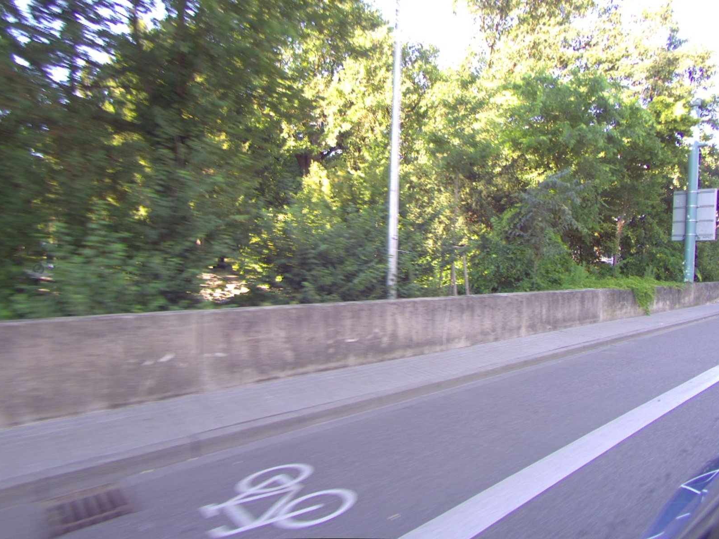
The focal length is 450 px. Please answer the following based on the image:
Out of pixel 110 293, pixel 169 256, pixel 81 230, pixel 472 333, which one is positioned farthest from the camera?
pixel 472 333

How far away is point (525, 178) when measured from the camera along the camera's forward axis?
16.4 meters

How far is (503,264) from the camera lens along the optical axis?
40.3 ft

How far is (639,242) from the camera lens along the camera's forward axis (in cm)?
2104

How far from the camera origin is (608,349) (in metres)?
7.96

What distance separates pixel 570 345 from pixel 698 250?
44.6 ft

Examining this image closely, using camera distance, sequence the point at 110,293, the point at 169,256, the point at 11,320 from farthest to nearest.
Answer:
the point at 169,256
the point at 110,293
the point at 11,320

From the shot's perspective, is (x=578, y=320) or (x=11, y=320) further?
(x=578, y=320)

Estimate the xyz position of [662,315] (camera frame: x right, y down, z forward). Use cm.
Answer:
(799, 117, 1225)

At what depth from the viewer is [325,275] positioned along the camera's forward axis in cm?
648

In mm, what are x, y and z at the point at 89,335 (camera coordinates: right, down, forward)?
(-2368, 556, 3800)

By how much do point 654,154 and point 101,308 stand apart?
686 inches

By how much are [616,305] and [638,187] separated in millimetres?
6558

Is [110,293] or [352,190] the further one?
[352,190]

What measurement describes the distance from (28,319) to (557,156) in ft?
47.4

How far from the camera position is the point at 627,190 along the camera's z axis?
52.9 ft

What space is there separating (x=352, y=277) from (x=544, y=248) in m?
6.54

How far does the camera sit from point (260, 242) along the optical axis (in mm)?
6118

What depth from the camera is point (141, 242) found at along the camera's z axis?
203 inches

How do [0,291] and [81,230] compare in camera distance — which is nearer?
[0,291]

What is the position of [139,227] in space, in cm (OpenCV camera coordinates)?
(-251, -46, 496)

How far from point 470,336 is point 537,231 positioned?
5591mm

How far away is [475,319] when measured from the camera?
753cm
